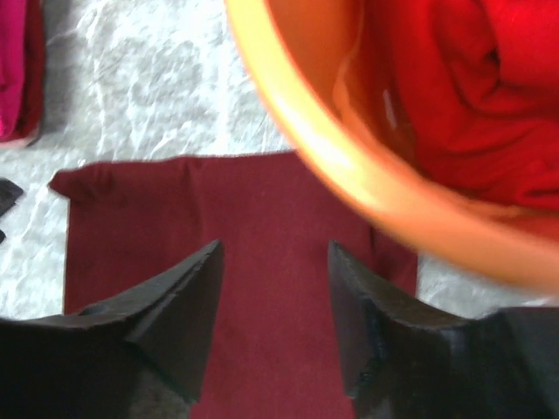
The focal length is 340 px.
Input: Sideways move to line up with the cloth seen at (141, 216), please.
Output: 11.3 centimeters to the left
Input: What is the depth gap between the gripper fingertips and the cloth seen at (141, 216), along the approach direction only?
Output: About 8.9 centimeters
